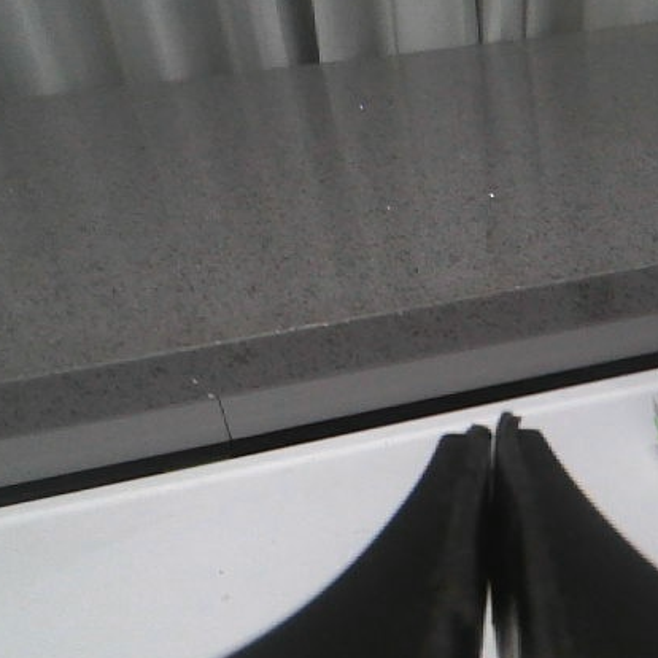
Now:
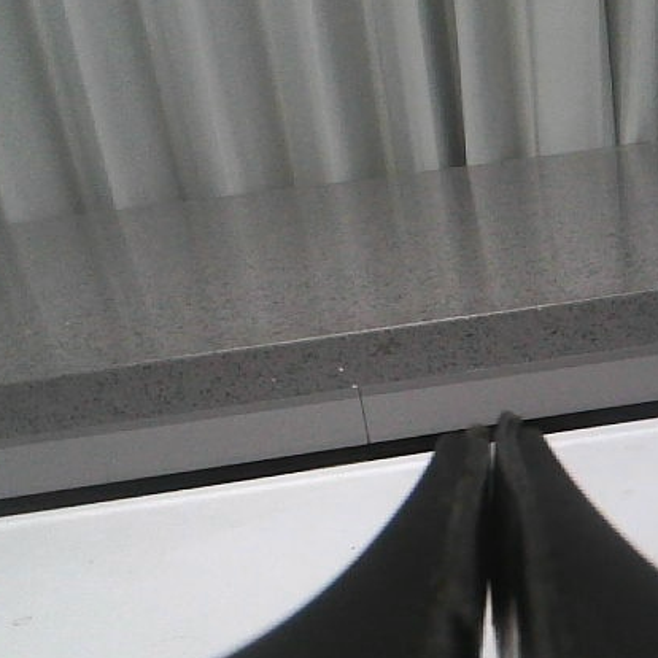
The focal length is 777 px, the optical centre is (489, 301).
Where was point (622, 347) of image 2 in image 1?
[481, 341]
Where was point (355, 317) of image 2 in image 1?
[206, 320]
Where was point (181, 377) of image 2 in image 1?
[17, 400]
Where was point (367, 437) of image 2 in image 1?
[229, 436]
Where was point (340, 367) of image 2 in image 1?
[194, 379]
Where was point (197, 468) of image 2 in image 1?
[47, 478]
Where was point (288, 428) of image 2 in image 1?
[143, 435]
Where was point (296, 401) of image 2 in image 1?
[149, 412]
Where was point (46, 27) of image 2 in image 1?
out of view
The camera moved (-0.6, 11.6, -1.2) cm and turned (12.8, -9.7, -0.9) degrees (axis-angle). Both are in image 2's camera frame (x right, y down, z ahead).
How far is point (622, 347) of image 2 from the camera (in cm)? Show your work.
Match in image 1: (481, 341)
Lens distortion: small
Without the rotation = (481, 341) rotated by (-12.8, 9.7, 0.9) degrees = (614, 523)
Disparity in y = 523 - 347 = 176 px
Pixels from centre = 523 - 301 = 222 px
Depth = (focal length * move down - pixels from centre * move ahead) / disparity = (777 * 11.6 - 222 * (-1.2)) / 176 = (9013.2 - (-266.4)) / 176 = 9279.6 / 176 = 52.7 cm
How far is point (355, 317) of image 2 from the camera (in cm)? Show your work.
Match in image 1: (206, 320)
Lens distortion: small
Without the rotation = (206, 320) rotated by (-12.8, 9.7, 0.9) degrees = (340, 490)
Disparity in y = 490 - 317 = 173 px
Pixels from centre = 490 - 301 = 189 px
Depth = (focal length * move down - pixels from centre * move ahead) / disparity = (777 * 11.6 - 189 * (-1.2)) / 173 = (9013.2 - (-226.8)) / 173 = 9240 / 173 = 53.4 cm
